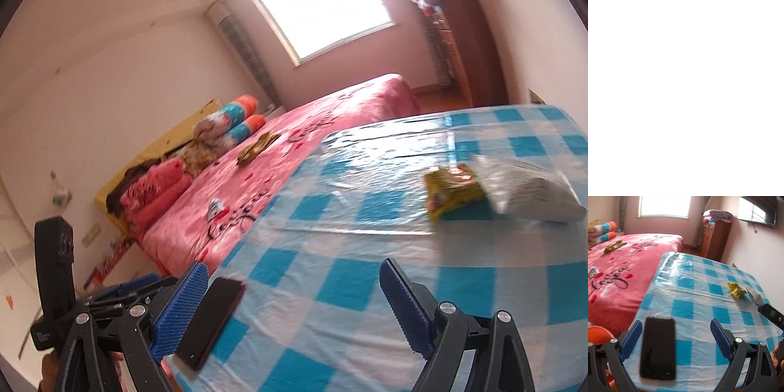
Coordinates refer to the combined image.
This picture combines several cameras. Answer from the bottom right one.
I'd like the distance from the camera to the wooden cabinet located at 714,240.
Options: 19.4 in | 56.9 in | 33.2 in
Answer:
56.9 in
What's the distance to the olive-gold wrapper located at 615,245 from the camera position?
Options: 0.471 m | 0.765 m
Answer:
0.765 m
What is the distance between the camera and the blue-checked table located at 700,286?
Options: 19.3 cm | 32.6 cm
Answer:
32.6 cm
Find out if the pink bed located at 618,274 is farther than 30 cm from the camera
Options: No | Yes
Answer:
Yes
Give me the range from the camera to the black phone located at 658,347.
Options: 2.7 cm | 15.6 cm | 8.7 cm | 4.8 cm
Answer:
15.6 cm
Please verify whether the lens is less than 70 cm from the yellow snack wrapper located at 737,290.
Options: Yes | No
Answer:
Yes
